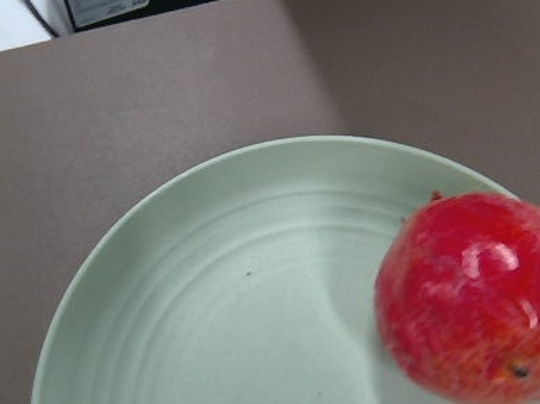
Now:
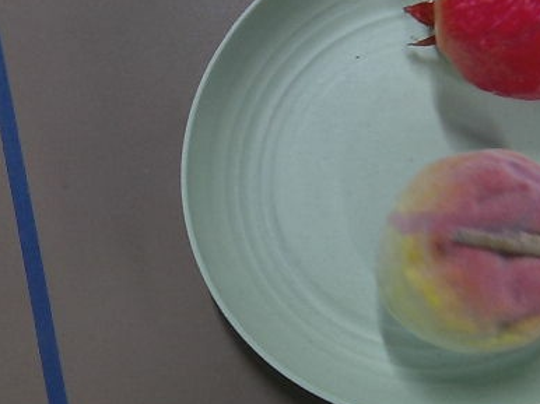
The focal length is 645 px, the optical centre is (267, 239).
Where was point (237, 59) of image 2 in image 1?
[107, 277]
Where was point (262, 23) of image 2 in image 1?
[138, 235]
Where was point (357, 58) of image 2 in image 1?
[249, 273]
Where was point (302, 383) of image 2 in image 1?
out of view
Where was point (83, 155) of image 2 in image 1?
out of view
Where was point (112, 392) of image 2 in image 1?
out of view
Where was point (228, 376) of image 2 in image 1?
out of view
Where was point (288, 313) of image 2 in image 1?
out of view
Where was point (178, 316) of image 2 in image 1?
out of view
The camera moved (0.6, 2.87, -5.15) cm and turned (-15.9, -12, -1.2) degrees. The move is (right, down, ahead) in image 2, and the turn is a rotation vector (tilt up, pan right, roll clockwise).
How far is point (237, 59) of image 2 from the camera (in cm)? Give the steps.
Same point in image 1: (107, 277)
Lens distortion: small
With the camera's turn undone = (107, 277) rotated by (15.9, 12, 1.2) degrees = (245, 95)
Parallax in y = 95 - 59 = 36 px
Pixels from centre = 95 - 239 = -144 px
Depth = (focal length * move down - pixels from centre * move ahead) / parallax = (645 * 2.87 - (-144) * (-5.15)) / 36 = (1851.15 - 741.6) / 36 = 1109.55 / 36 = 30.8 cm
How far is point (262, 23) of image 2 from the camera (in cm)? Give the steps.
Same point in image 1: (138, 235)
Lens distortion: small
With the camera's turn undone = (138, 235) rotated by (15.9, 12, 1.2) degrees = (275, 51)
Parallax in y = 51 - 23 = 28 px
Pixels from centre = 51 - 239 = -188 px
Depth = (focal length * move down - pixels from centre * move ahead) / parallax = (645 * 2.87 - (-188) * (-5.15)) / 28 = (1851.15 - 968.2) / 28 = 882.95 / 28 = 31.5 cm
